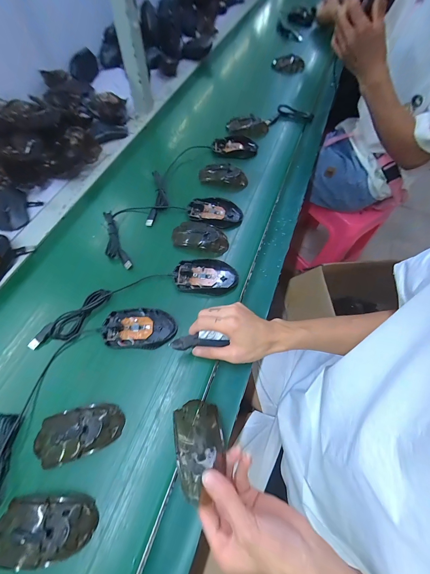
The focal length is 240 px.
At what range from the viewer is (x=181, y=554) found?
0.944 ft

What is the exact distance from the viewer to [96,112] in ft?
2.059

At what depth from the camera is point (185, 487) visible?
277 millimetres

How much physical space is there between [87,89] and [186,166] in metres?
0.415

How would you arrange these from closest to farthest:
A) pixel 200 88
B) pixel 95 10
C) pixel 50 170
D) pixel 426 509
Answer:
1. pixel 426 509
2. pixel 50 170
3. pixel 95 10
4. pixel 200 88

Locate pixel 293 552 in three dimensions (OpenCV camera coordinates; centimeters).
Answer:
(7.4, 25.1, 23.0)

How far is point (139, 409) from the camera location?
0.351 metres

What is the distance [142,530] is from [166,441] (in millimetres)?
93

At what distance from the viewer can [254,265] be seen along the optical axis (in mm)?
470

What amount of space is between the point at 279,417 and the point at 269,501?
223 millimetres

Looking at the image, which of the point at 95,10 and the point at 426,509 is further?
the point at 95,10

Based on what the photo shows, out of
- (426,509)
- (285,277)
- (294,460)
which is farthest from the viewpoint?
(285,277)

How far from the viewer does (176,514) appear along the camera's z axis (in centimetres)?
29.9

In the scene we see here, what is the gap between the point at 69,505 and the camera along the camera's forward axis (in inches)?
11.33

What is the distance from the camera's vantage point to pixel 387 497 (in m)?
0.256

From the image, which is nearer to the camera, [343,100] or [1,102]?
[1,102]

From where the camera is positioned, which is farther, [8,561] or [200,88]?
[200,88]

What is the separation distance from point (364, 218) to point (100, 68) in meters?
1.047

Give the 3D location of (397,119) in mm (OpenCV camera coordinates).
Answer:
(471, -430, 626)

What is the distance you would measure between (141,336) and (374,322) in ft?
1.192

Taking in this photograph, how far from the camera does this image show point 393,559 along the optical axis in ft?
0.793

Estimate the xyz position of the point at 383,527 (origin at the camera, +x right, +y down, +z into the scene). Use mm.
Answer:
(177, 251, 255)

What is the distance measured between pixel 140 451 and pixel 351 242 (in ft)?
3.300
